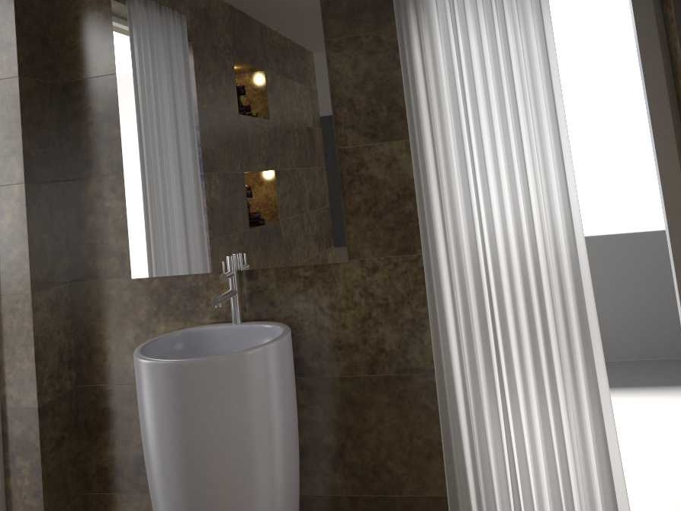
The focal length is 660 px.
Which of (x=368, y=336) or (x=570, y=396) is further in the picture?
(x=368, y=336)

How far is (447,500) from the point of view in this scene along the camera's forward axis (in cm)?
219

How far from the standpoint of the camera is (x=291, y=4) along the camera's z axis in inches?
81.5

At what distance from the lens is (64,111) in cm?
232

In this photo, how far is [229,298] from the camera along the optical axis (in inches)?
85.2

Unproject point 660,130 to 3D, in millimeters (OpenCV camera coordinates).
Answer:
(970, -376, 1984)

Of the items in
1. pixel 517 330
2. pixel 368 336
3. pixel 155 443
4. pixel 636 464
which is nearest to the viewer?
pixel 155 443

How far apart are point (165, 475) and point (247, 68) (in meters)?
1.21

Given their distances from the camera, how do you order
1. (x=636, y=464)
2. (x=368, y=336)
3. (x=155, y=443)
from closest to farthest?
(x=155, y=443) < (x=368, y=336) < (x=636, y=464)

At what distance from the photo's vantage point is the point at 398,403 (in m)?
2.18

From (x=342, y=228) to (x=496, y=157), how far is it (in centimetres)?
53

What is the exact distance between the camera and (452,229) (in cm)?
202

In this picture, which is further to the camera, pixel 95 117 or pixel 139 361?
pixel 95 117

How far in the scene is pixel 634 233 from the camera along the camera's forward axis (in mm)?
4370

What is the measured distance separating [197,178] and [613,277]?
10.4 ft

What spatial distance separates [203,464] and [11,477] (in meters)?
0.83

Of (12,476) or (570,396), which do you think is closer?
(570,396)

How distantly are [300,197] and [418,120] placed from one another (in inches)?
18.0

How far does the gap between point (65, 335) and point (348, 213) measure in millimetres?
1081

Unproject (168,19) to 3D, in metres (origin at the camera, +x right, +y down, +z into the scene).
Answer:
(-0.60, -0.81, 2.17)

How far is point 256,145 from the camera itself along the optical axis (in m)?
2.16

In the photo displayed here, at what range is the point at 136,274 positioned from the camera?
7.63 feet

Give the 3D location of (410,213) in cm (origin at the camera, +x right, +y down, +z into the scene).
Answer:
(22, -13, 209)
